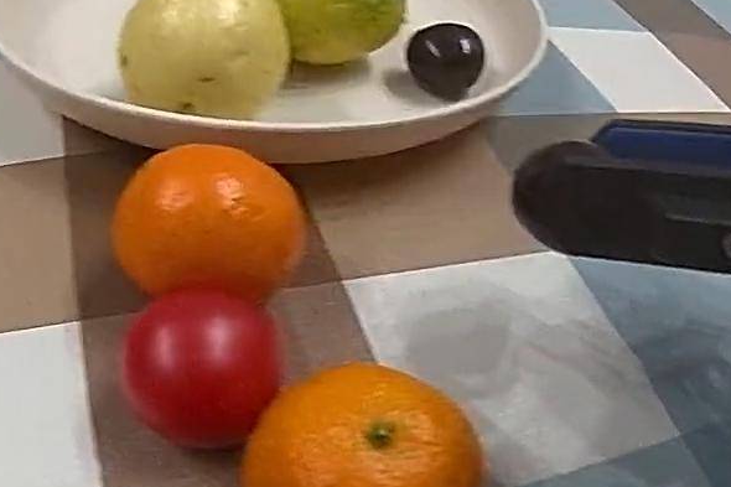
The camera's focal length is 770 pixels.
Centring the red tomato at (205, 358) horizontally in the frame: does it need to travel right or left?
Right.
Suppose the fingers open to 0.02 metres. Is the red tomato at (205, 358) too wide to slip between them?
Yes.
